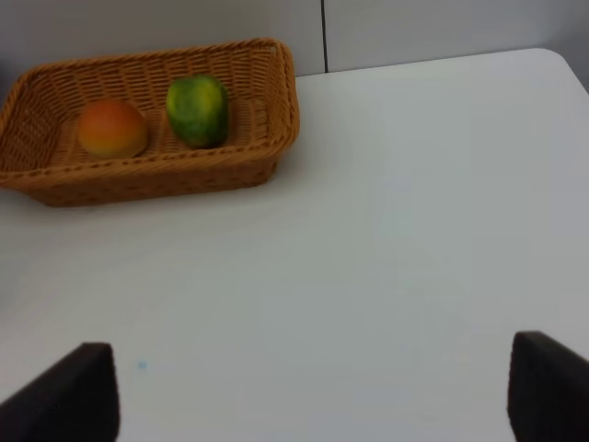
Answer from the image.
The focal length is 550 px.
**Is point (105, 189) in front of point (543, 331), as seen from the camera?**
No

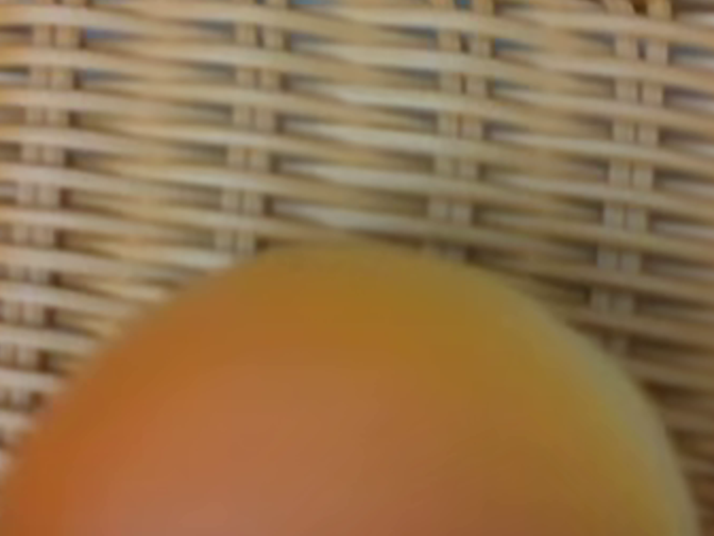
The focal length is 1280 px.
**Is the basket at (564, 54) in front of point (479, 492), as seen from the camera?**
No

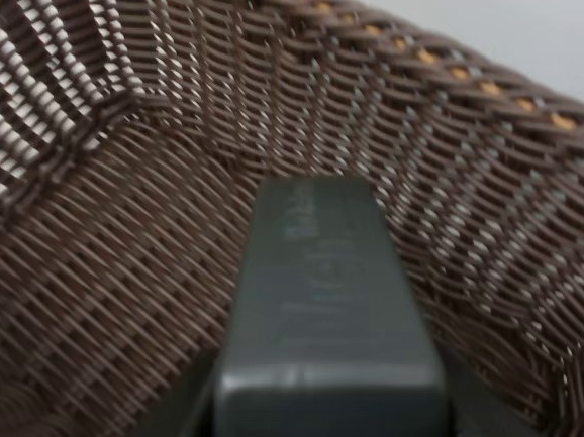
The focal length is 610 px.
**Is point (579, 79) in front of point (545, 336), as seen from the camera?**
No

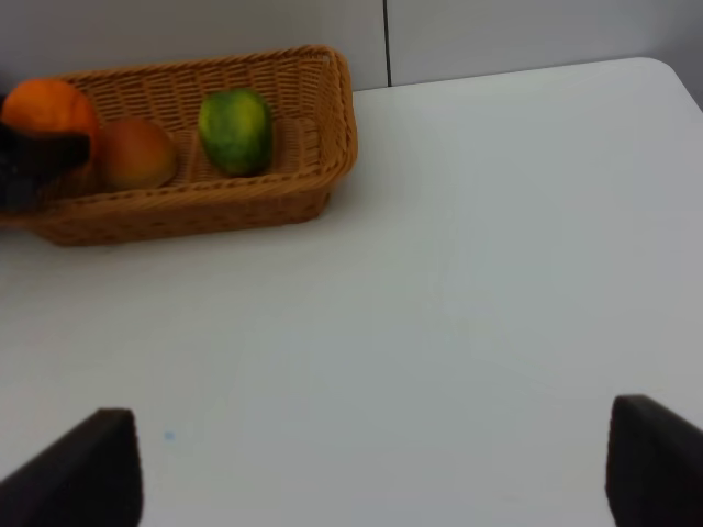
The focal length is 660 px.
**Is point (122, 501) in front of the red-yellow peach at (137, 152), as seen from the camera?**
Yes

